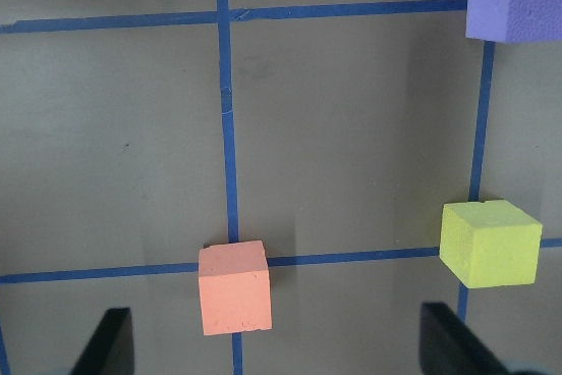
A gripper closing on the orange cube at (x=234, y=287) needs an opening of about 6.2 cm.
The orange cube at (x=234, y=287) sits 40.7 cm from the camera.
